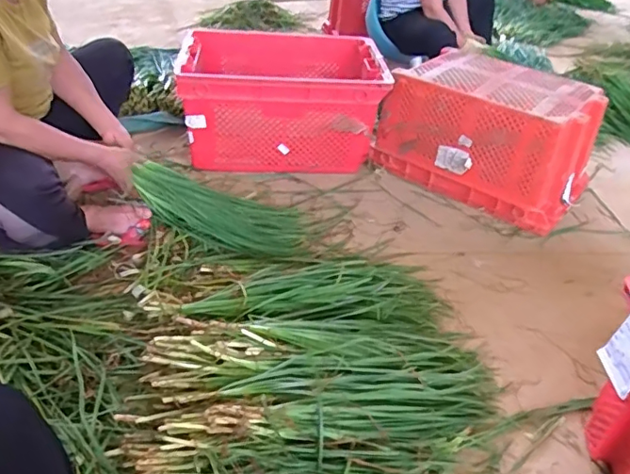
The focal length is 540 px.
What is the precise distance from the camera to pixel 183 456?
2.752ft

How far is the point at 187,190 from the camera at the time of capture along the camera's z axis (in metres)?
1.434

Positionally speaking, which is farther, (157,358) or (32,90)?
(32,90)

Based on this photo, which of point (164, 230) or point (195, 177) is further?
point (195, 177)

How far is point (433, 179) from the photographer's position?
1666 mm

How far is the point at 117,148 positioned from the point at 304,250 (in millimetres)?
534

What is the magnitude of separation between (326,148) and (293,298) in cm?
67.8

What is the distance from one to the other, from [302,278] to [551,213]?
2.645ft

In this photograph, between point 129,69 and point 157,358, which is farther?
point 129,69

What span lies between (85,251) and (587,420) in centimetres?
113.9

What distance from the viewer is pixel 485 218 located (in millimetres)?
1591

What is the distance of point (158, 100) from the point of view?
1943mm

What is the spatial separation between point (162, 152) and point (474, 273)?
1.063 metres

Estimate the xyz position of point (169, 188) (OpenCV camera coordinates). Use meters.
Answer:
(-0.384, -0.126, 1.410)

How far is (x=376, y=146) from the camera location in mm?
1757

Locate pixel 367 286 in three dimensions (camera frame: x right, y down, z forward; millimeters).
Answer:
(117, 109, 1192)

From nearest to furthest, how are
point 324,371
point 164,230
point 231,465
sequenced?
point 231,465
point 324,371
point 164,230

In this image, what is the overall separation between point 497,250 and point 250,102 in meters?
0.811

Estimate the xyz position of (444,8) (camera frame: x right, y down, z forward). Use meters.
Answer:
(0.533, -0.946, 2.218)

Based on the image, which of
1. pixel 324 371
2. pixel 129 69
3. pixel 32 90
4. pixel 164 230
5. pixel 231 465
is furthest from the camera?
pixel 129 69

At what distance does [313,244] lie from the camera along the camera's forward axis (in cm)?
141.7

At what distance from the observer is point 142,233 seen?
4.419ft

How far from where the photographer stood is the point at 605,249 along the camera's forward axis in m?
1.513
